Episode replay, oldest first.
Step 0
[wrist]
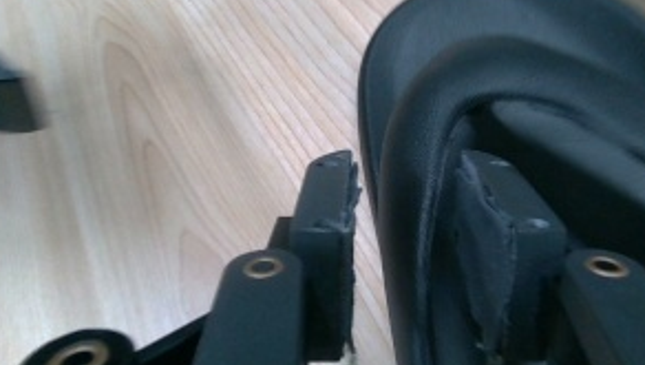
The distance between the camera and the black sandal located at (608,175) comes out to 9.9cm.
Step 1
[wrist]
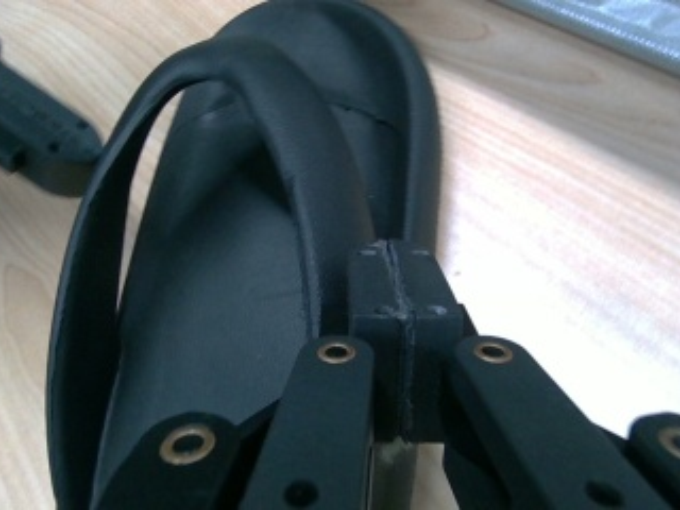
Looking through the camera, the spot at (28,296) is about 20.8cm away.
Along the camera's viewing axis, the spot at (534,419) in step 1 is 5.7cm out.
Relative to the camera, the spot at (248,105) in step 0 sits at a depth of 22.8cm.
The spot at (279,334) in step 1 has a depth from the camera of 15.8cm.
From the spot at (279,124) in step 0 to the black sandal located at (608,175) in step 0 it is 14.5cm.
